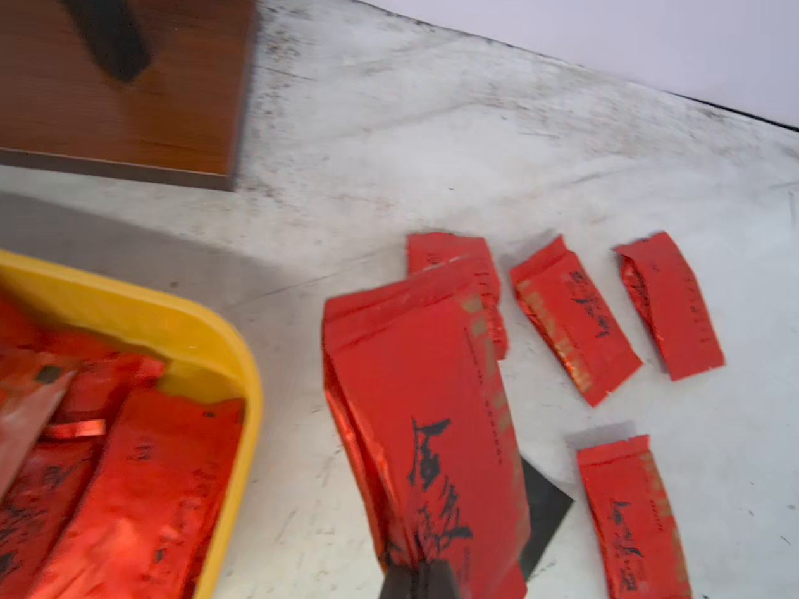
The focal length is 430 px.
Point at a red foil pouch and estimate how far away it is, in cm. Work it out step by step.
Position in the image: (563, 303)
Endpoints: (532, 257), (620, 384)
Apparent size = √((620 − 532)² + (384 − 257)²) = 155 px
Real size ≈ 10.3 cm
Distance from the camera = focal length × real size ÷ apparent size = 430 × 10.3 ÷ 155 = 28.6 cm
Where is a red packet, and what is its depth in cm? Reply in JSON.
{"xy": [626, 496], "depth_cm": 26.6}
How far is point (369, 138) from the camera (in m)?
0.320
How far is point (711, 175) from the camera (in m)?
0.379
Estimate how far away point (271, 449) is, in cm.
24.6
